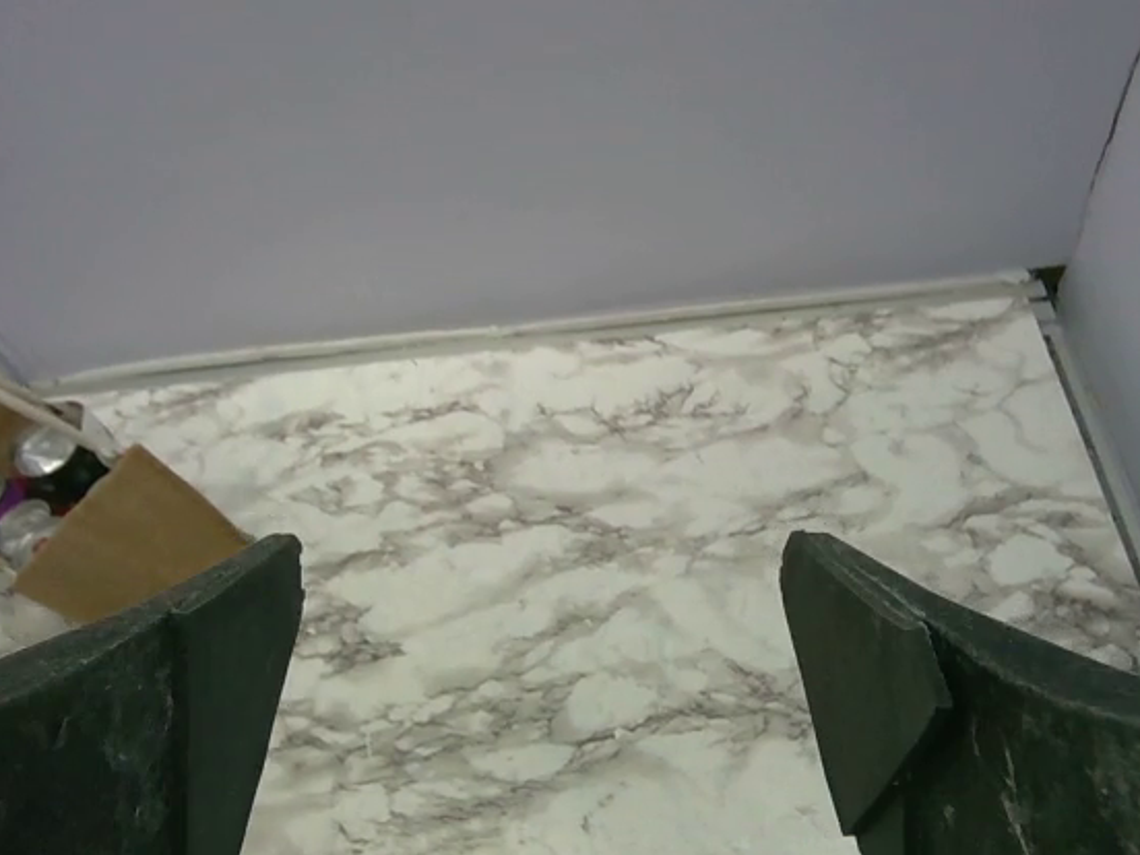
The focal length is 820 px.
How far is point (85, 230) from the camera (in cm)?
79.7
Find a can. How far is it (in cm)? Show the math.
Location: (60, 471)
Endpoints: (29, 489), (73, 442)
Size in pixels = sqrt((73 - 29)**2 + (489 - 442)**2) = 64 px
Actual size ~ 5.6 cm
Distance = focal length * actual size / size in pixels = 820 * 5.6 / 64 = 71.8 cm
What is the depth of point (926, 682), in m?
0.091
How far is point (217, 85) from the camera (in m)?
0.664
